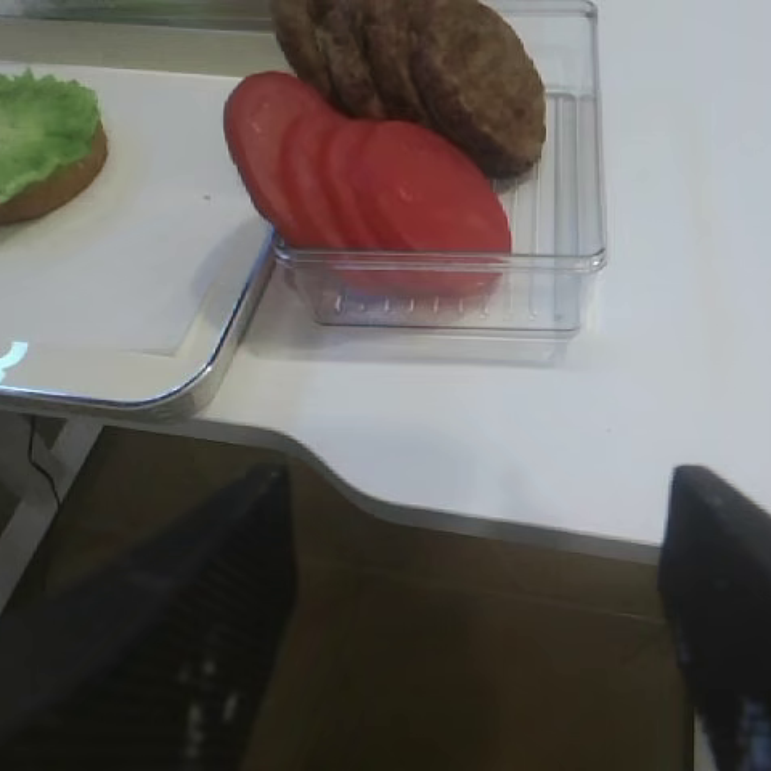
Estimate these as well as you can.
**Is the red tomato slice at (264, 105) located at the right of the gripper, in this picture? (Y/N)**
N

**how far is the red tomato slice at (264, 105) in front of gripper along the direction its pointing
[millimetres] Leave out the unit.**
224

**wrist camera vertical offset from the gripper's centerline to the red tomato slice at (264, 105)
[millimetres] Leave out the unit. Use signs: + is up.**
48

